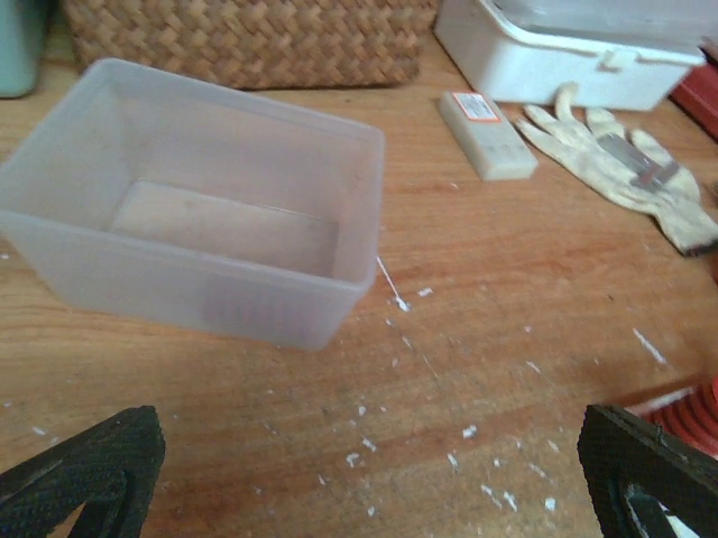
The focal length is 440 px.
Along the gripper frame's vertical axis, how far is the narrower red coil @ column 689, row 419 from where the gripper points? 7.3 centimetres down
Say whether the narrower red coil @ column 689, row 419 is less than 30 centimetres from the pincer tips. Yes
